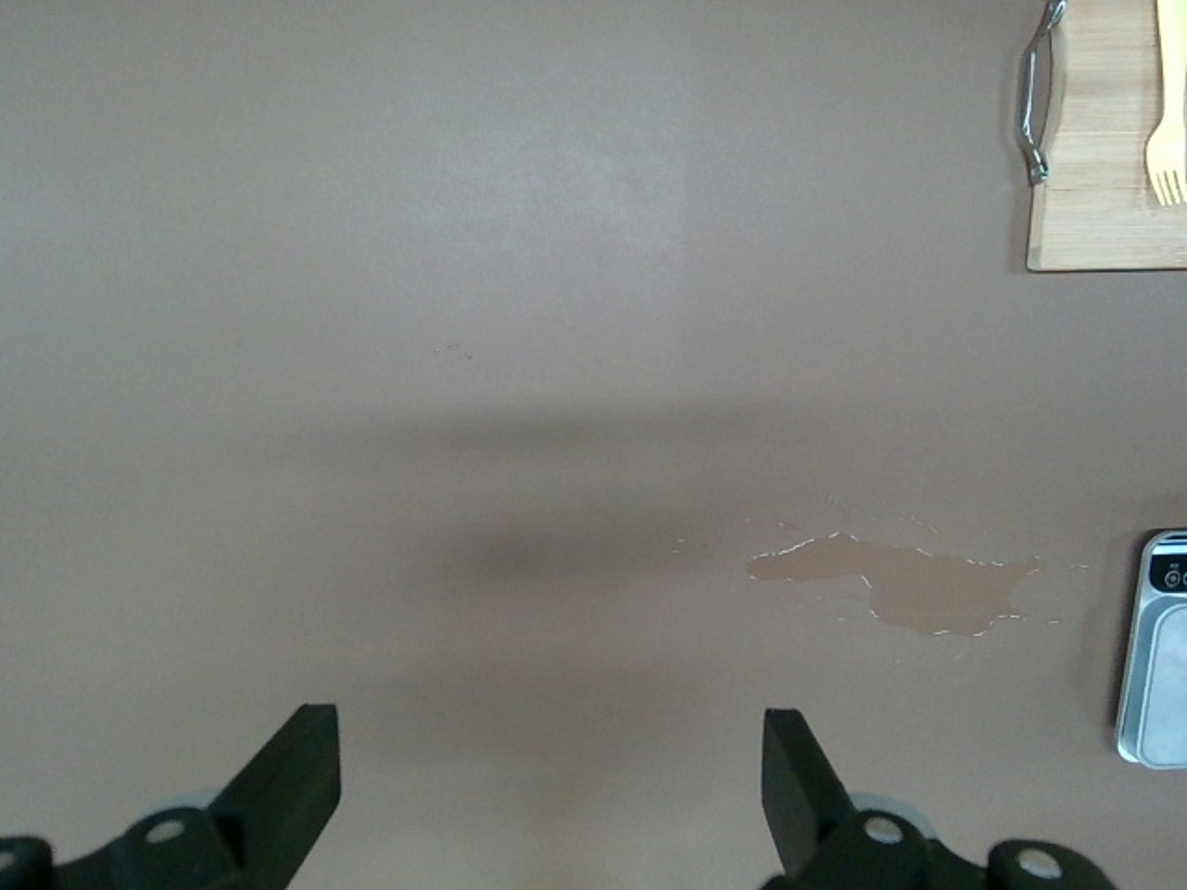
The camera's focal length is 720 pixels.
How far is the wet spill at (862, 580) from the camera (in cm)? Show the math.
True size ≈ 21.6 cm
Opposite edges: (748, 566), (1007, 599)
Size in the image = √((1007 − 748)² + (599 − 566)²) = 261 px
Depth = focal length × true size ÷ size in the image = 720 × 21.6 ÷ 261 = 59.6 cm
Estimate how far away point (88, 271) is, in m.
0.492
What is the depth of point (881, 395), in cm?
53.5
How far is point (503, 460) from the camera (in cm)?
53.5
